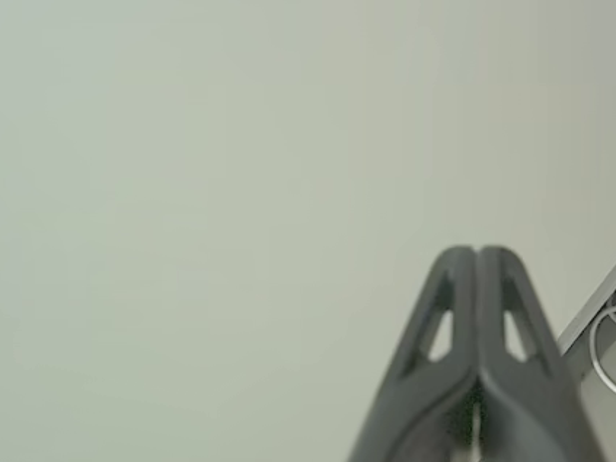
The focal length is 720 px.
### In this picture, how far from the camera is pixel 319,435?
1. 1887mm
2. 414mm
3. 884mm
3

### What's the depth to pixel 124,322?
1. 4341mm
2. 1423mm
3. 815mm
4. 2485mm
3

### Pixel 160,35 is how far from the camera?
1. 2639mm
2. 1320mm
3. 660mm
4. 5278mm
3

### Quick one: depth of pixel 275,258?
1. 1105mm
2. 764mm
2

### Pixel 405,45 and pixel 5,191: which of them is farther from the lens?
1. pixel 5,191
2. pixel 405,45
1

